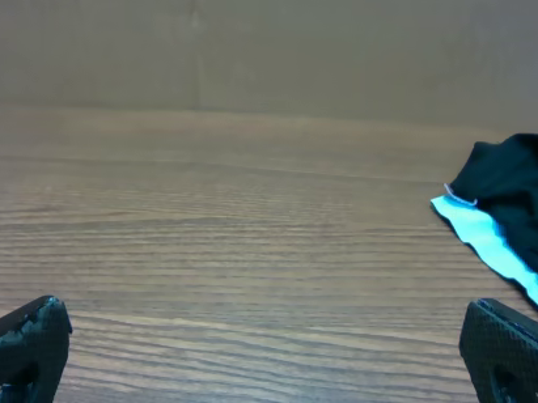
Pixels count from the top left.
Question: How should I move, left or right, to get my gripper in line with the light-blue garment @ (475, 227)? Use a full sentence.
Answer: From the hand's current position, the light-blue garment @ (475, 227) is to the right.

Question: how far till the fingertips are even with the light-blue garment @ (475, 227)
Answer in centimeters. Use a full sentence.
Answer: The forward distance from the fingertips along the approach axis to the light-blue garment @ (475, 227) is 26.4 centimeters.

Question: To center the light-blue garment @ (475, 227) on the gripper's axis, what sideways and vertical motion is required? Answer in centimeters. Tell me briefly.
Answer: The gripper should go 19.4 centimeters right and 14.4 centimeters down.

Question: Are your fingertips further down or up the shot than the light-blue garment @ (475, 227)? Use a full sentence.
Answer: In the shot, the fingertips appear further down.

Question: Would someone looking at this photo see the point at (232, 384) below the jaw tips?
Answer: Yes.

